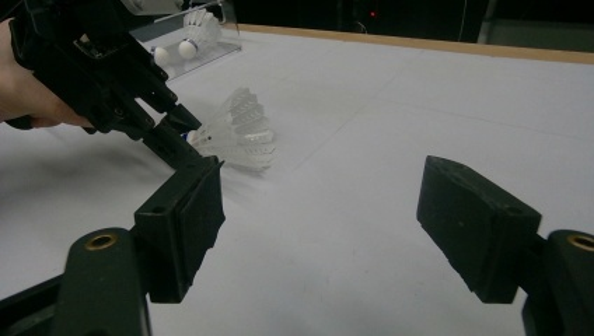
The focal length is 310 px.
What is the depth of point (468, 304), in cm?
14.1
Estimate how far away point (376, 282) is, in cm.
15.6
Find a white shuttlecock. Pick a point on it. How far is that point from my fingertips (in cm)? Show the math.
Where the fingertips would meet: at (320, 185), depth ~ 11.2 cm
White shuttlecock: at (234, 136), depth ~ 22.9 cm
Forward = object depth - fingertip depth = 22.9 - 11.2 = 11.7 cm
Right of the fingertips ~ -5.5 cm
Down from the fingertips ~ -3.0 cm
Distance = sqrt(forward**2 + right**2 + down**2) = sqrt(11.7**2 + (-5.5)**2 + (-3.0)**2) = 13.3 cm
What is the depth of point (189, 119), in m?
0.253
